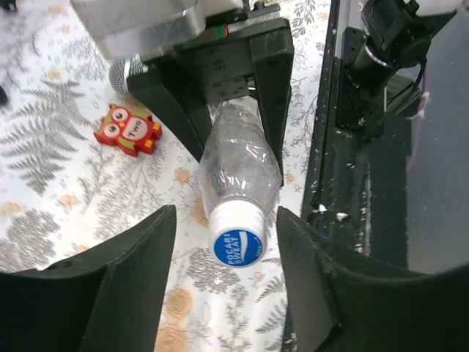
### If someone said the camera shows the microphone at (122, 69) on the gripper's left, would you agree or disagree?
agree

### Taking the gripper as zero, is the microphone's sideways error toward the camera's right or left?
left

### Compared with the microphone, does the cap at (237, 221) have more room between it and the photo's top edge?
yes

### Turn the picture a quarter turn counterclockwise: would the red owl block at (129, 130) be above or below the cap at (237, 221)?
below

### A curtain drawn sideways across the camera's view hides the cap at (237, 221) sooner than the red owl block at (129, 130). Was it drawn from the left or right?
right

